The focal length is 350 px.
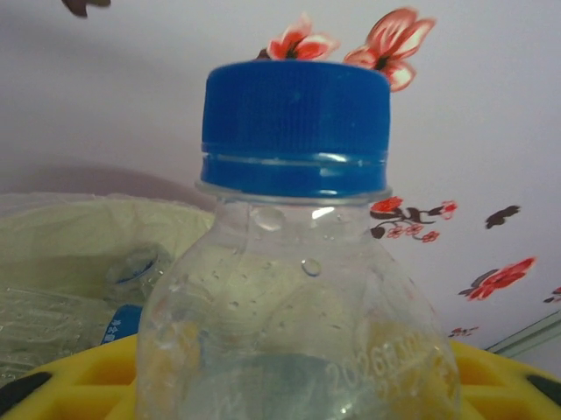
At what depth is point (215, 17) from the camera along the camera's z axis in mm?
206

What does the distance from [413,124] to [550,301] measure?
57.3cm

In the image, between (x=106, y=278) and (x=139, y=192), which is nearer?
(x=106, y=278)

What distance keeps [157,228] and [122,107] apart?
0.088 metres

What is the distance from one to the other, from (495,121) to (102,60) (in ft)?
1.036

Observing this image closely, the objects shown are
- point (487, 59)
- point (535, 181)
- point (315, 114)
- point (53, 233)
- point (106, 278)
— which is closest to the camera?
point (315, 114)

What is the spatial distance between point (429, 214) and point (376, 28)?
0.744ft

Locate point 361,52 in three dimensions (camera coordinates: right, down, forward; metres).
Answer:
(0.056, -0.109, 0.238)

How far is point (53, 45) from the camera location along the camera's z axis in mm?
201

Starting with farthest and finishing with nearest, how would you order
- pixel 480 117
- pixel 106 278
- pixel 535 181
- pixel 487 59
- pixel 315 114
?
pixel 535 181 → pixel 480 117 → pixel 487 59 → pixel 106 278 → pixel 315 114

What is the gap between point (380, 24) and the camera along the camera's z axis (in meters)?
0.226

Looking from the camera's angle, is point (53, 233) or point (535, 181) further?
point (535, 181)

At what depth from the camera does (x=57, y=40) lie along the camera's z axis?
0.654 ft

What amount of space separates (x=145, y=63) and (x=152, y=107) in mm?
30

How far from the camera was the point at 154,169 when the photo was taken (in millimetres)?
275

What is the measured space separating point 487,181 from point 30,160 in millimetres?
417

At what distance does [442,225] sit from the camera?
402mm

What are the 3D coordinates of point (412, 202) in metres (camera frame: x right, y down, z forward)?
(0.139, -0.008, 0.363)

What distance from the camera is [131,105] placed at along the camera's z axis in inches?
9.25

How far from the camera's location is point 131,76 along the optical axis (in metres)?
0.221

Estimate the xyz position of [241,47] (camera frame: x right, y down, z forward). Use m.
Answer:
(-0.025, -0.105, 0.221)

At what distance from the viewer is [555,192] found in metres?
0.396

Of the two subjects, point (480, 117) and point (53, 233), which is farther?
point (480, 117)
